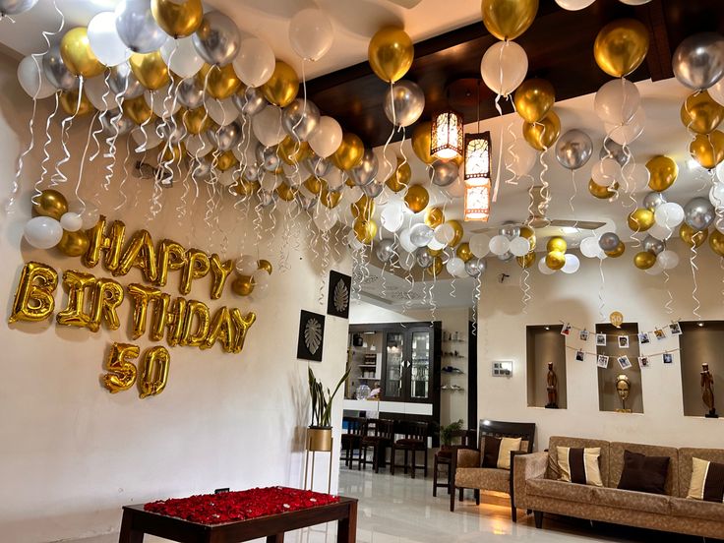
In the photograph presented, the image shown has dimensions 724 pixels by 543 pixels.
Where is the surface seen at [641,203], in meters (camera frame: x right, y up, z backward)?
(2.82, 0.69, -5.41)

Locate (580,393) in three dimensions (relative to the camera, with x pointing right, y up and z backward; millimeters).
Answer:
(2752, -1540, -6750)

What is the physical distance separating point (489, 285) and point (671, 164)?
12.0 feet

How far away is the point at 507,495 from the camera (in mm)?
7051

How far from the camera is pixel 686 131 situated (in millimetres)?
4047

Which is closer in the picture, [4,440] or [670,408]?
[4,440]

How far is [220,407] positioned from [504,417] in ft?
13.1

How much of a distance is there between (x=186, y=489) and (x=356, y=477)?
177 inches

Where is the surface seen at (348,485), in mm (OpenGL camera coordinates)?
(-189, -3040, -7629)

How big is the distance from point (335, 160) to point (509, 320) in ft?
14.7

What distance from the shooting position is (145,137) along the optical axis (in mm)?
3660

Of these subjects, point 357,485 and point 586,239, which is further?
point 357,485

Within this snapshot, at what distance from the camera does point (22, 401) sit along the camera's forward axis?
354cm

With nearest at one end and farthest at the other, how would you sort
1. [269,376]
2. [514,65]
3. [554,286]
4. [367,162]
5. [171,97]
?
[514,65], [171,97], [367,162], [269,376], [554,286]

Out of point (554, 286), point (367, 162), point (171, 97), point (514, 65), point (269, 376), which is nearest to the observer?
point (514, 65)

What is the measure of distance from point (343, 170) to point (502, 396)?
454cm

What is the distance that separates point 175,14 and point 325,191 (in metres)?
2.29

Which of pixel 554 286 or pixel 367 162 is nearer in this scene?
pixel 367 162

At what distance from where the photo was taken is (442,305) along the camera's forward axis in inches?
412

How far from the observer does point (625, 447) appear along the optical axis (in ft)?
19.2

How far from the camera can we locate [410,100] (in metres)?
3.13

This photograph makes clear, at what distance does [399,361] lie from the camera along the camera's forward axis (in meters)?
10.8

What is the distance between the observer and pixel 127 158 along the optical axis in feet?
14.2
